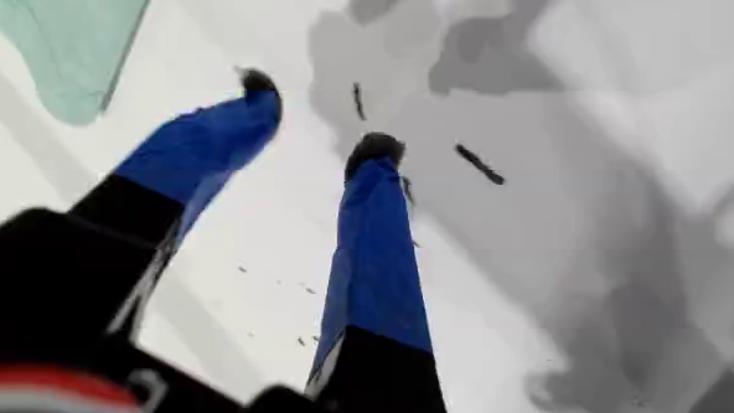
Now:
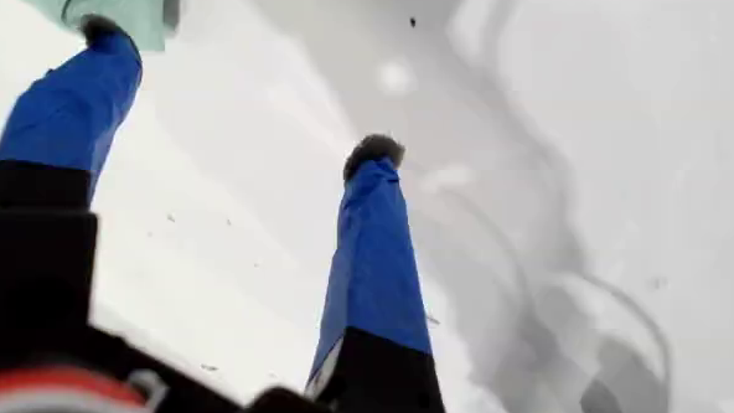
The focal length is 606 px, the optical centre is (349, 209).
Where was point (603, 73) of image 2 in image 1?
out of view
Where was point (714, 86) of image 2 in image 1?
out of view
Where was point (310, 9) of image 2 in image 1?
out of view
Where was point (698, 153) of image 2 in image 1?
out of view
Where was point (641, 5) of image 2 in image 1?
out of view
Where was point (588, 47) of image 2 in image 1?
out of view
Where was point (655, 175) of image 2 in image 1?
out of view
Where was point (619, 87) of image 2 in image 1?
out of view
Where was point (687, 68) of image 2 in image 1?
out of view
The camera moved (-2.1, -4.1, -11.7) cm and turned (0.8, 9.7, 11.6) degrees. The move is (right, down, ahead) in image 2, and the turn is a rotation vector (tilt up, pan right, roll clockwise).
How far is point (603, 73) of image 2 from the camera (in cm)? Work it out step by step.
Match in image 1: out of view, so can't triangulate
Depth by eye ≈ 22.0 cm
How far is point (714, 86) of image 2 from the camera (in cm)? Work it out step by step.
Match in image 1: out of view, so can't triangulate
Depth by eye ≈ 20.9 cm
